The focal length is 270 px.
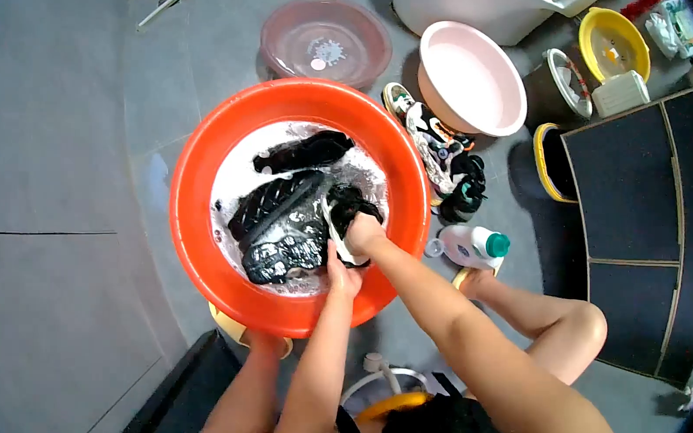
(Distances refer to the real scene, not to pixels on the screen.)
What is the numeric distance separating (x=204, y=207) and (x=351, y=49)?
1.934 ft

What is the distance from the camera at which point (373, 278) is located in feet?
1.83

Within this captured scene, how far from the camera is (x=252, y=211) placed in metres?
0.58

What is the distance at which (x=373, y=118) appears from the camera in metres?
0.54

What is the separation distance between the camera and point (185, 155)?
465 millimetres

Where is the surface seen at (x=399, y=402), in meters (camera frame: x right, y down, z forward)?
(0.132, 0.434, 0.511)

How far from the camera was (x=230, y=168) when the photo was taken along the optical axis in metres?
0.57

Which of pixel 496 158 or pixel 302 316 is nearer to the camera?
pixel 302 316

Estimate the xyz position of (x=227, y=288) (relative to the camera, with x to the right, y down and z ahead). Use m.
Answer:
(-0.254, 0.157, 0.525)

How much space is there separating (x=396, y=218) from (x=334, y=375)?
1.192 feet

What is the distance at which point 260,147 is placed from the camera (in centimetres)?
59.1

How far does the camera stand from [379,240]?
47.7cm

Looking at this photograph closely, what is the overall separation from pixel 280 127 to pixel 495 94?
725 millimetres

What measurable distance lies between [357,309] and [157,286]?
454mm

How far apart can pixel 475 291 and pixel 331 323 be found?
41.7 centimetres

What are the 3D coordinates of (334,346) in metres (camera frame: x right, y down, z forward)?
(-0.018, 0.215, 0.410)

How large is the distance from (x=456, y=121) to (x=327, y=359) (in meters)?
0.76

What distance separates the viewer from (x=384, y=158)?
23.56 inches

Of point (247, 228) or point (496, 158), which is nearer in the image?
point (247, 228)

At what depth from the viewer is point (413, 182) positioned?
1.806 ft
